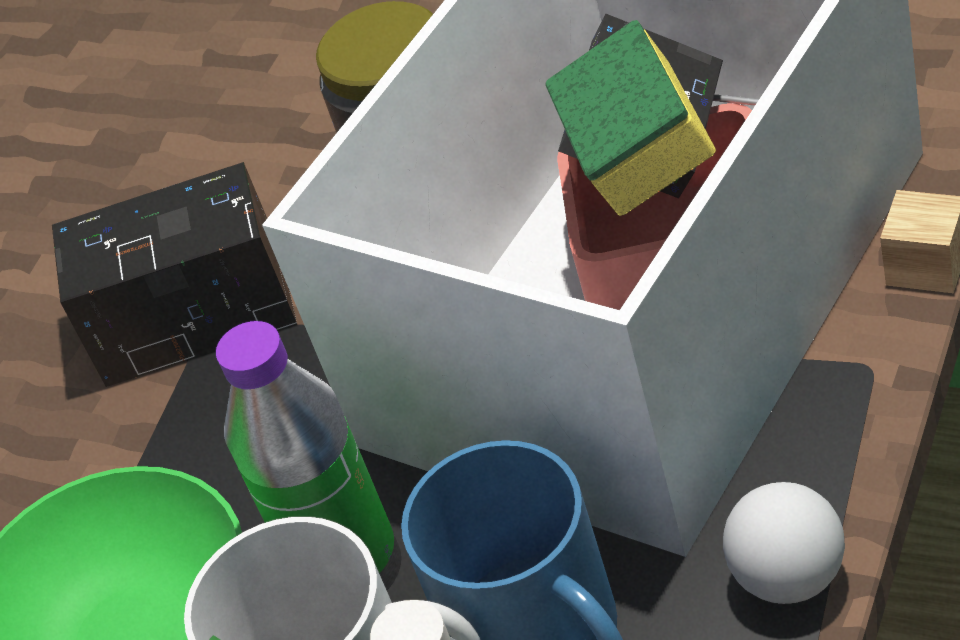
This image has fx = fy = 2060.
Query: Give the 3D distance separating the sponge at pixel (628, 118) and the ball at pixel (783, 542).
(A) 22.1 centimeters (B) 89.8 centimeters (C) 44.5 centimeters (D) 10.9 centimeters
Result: (A) 22.1 centimeters
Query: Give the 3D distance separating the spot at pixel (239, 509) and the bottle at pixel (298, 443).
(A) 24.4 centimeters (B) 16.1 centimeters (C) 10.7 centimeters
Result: (B) 16.1 centimeters
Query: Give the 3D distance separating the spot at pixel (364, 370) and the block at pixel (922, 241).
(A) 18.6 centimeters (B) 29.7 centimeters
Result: (B) 29.7 centimeters
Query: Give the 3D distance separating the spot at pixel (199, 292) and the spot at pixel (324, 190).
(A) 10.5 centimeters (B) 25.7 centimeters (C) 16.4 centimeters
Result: (C) 16.4 centimeters
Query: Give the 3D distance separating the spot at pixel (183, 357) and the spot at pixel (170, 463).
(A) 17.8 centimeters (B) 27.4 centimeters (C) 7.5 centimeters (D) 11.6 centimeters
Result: (C) 7.5 centimeters
